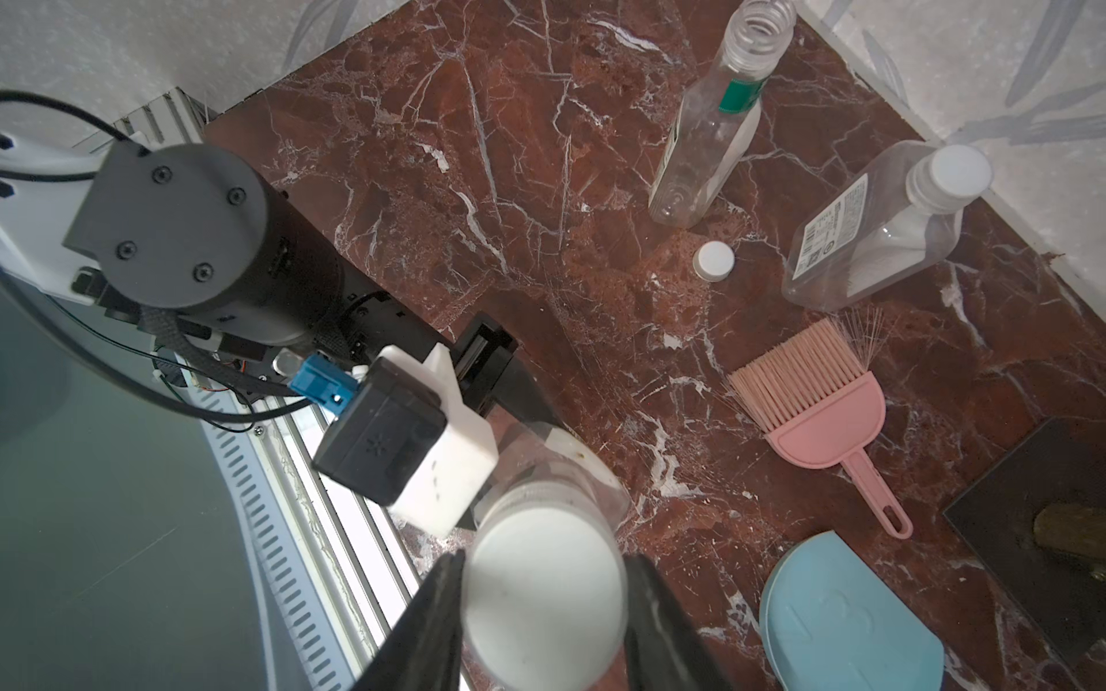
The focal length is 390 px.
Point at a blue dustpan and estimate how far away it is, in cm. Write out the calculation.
Location: (843, 634)
Endpoints: (760, 611), (909, 611)
Size in pixels = 909 - 760 = 149 px
Physical size ~ 13.7 cm
Depth = focal length * physical size / size in pixels = 390 * 13.7 / 149 = 35.9 cm
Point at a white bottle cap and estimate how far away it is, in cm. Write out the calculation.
Location: (950, 176)
Endpoints: (931, 154), (966, 204)
Size in pixels = sqrt((966 - 931)**2 + (204 - 154)**2) = 61 px
Physical size ~ 3.9 cm
Depth = focal length * physical size / size in pixels = 390 * 3.9 / 61 = 24.9 cm
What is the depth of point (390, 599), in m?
0.377
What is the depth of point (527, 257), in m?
0.441
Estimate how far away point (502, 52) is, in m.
0.497
